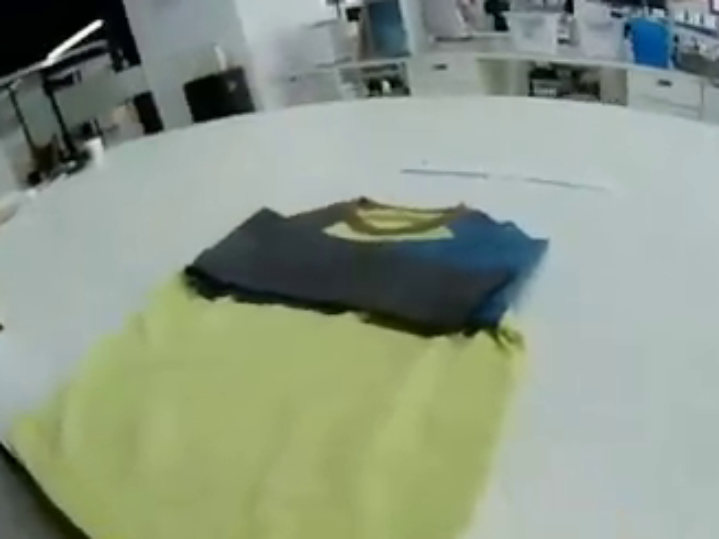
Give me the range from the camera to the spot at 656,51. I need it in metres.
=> 1.848 m.
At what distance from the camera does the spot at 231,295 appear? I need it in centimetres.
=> 42.2 cm.
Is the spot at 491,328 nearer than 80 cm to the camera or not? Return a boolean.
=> True
